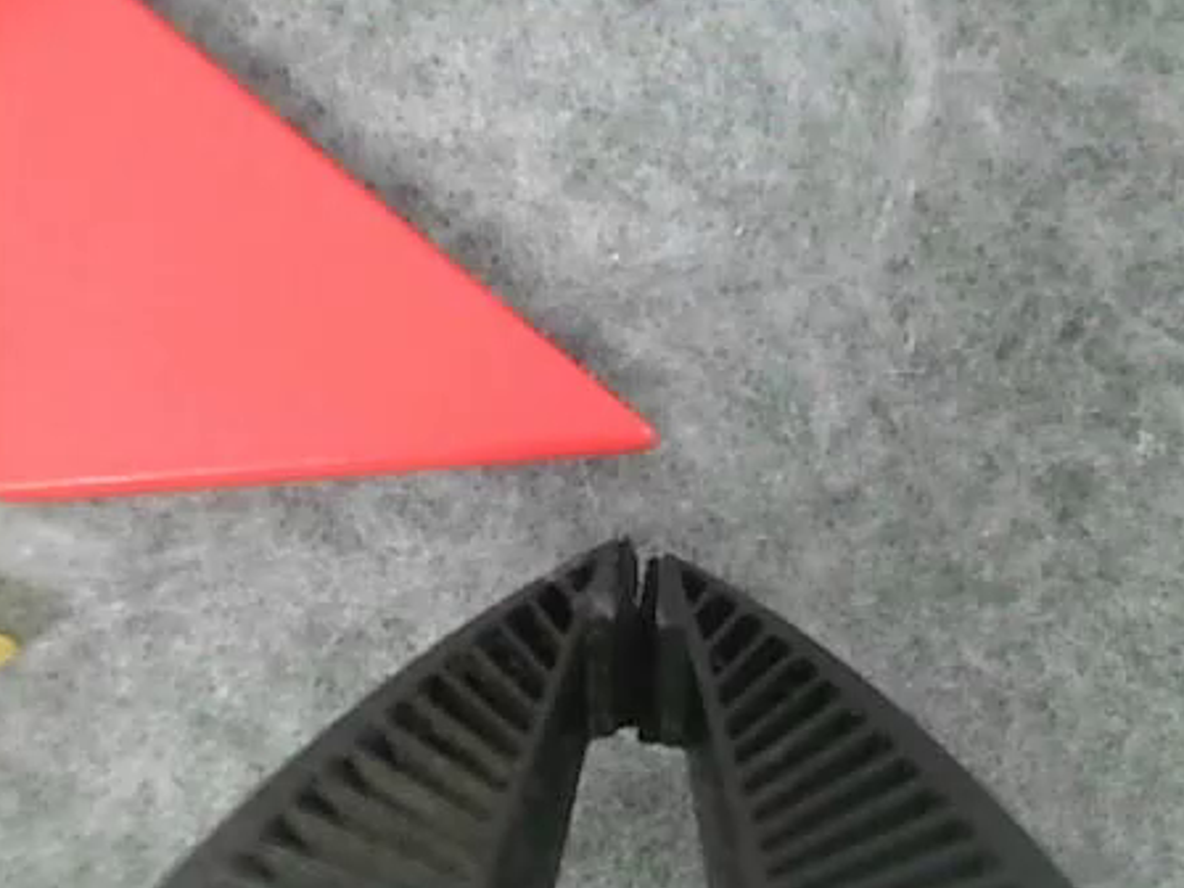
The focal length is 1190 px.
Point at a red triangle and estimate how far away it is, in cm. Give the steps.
Pixel: (188, 299)
Endpoints: (51, 502), (333, 162)
Size in pixels = √((333 - 51)² + (502 - 162)²) = 442 px
Real size ≈ 4.5 cm
Depth = focal length · real size / size in pixels = 1190 · 4.5 / 442 = 12.1 cm
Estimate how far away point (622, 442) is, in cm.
13.0
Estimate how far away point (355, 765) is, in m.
0.093
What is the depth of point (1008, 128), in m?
0.148
